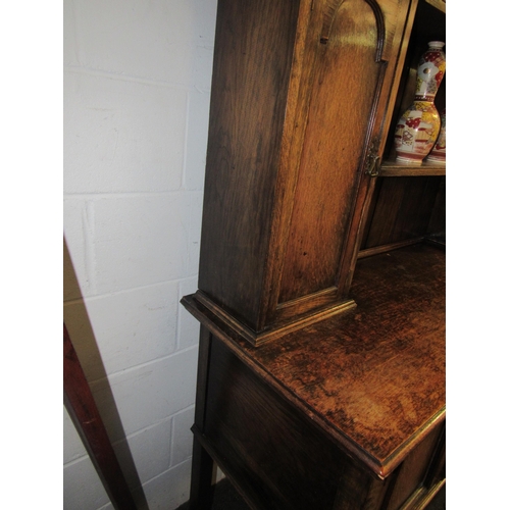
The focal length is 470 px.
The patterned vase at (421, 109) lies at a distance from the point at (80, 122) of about 640 mm.
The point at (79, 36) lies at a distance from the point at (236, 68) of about 231 mm.
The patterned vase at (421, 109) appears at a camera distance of 924 mm.
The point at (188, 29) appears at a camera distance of 752 mm.
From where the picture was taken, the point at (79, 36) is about 674 mm away.
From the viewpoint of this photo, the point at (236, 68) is 716 mm away.
